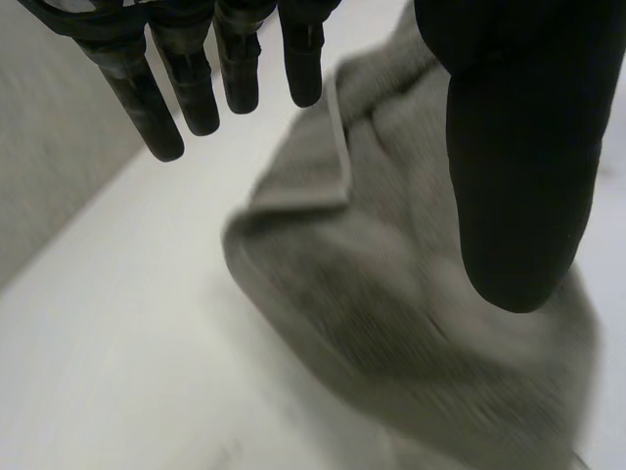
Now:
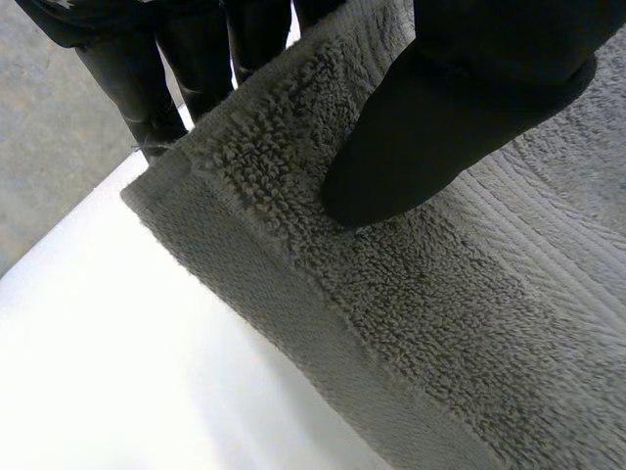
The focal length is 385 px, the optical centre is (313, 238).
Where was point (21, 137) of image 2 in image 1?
out of view
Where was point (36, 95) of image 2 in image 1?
out of view
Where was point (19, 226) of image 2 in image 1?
out of view
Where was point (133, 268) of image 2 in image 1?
[66, 310]
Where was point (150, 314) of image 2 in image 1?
[76, 347]
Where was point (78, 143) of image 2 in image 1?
[22, 204]
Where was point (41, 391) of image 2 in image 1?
out of view
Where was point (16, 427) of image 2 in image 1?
out of view
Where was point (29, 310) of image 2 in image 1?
out of view
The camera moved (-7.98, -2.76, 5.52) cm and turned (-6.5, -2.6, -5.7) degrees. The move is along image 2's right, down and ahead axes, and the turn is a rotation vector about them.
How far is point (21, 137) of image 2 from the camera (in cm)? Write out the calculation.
Match in image 1: out of view, so can't triangulate
Estimated depth ≈ 51.2 cm
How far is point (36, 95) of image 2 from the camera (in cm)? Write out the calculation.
Match in image 1: out of view, so can't triangulate
Estimated depth ≈ 50.4 cm
